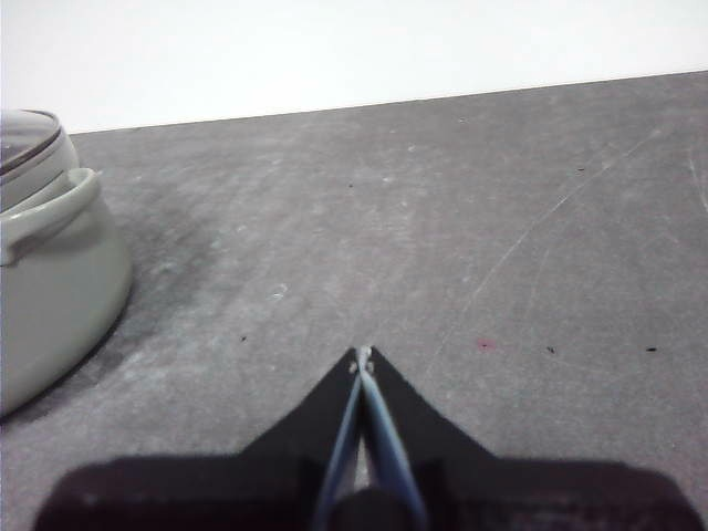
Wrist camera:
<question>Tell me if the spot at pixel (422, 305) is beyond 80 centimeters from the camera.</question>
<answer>No</answer>
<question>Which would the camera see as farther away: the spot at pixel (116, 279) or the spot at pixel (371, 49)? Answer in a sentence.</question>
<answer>That would be the spot at pixel (371, 49).</answer>
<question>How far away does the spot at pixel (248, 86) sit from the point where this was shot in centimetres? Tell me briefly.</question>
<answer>77.9 centimeters or so.</answer>
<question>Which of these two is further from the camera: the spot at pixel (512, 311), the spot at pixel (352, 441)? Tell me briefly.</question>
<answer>Looks like the spot at pixel (512, 311).</answer>
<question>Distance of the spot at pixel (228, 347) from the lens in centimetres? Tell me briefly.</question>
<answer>About 33.4 centimeters from the camera.</answer>
